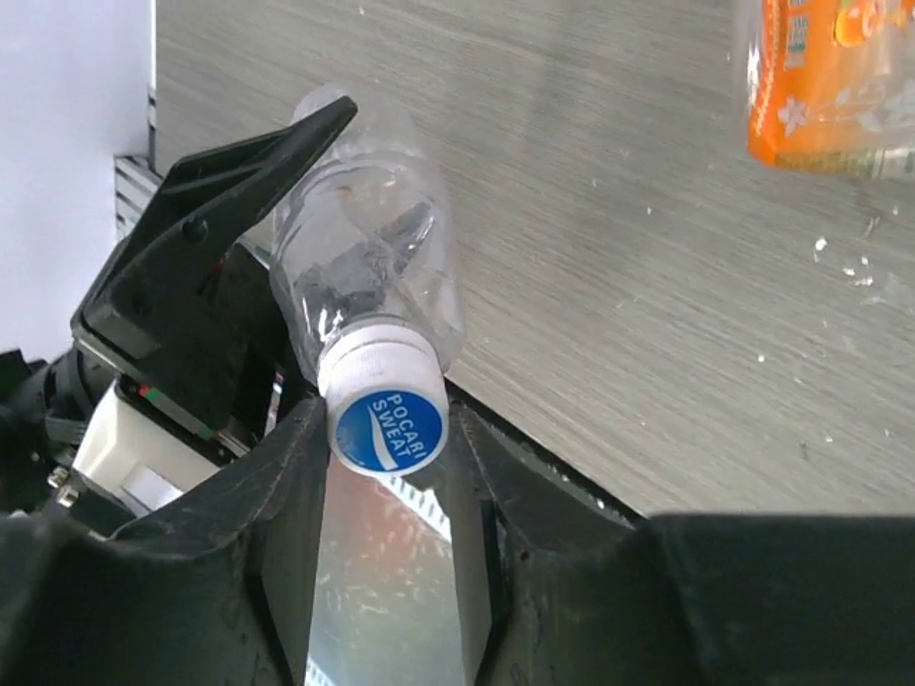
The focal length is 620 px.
[request] Suppose the orange label at pixel x=865, y=63 and the bottle cap at pixel x=381, y=382 were aligned directly in front of the lens, one behind the other. Which would be hidden, the bottle cap at pixel x=381, y=382 or the orange label at pixel x=865, y=63?
[reply] the orange label
[request] If the orange label at pixel x=865, y=63 is towed to the right on screen, is it being pulled toward the bottle cap at pixel x=381, y=382?
[reply] no
[request] In 'from the camera, the orange label at pixel x=865, y=63 is on the ___ of the bottle cap at pixel x=381, y=382', which option is correct, left or right?
[reply] right
[request] Pulled directly away from the camera, would the bottle cap at pixel x=381, y=382 lead the way ahead of the orange label at pixel x=865, y=63?
[reply] no
[request] Which of the orange label at pixel x=865, y=63 or the bottle cap at pixel x=381, y=382 leaves more empty space between itself and the bottom of the image?
[reply] the orange label
